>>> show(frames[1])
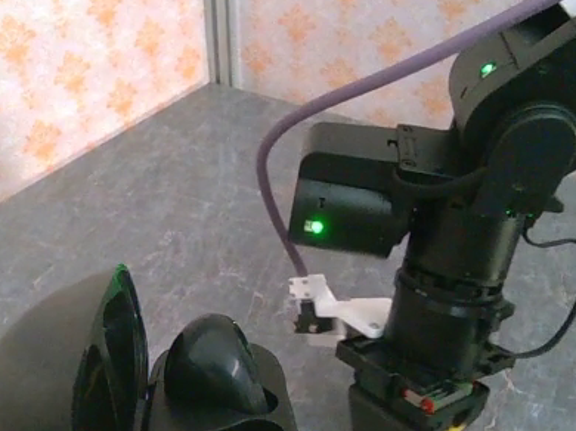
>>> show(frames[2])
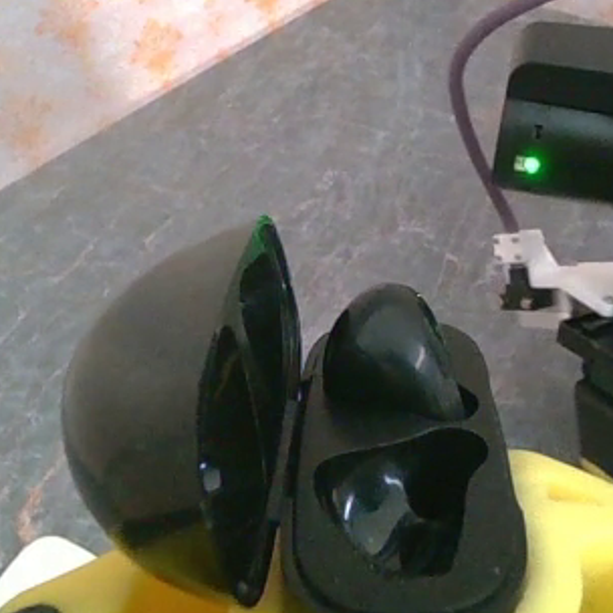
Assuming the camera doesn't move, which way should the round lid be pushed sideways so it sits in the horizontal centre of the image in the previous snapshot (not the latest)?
right

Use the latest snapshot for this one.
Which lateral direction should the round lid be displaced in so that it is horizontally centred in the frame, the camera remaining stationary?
right

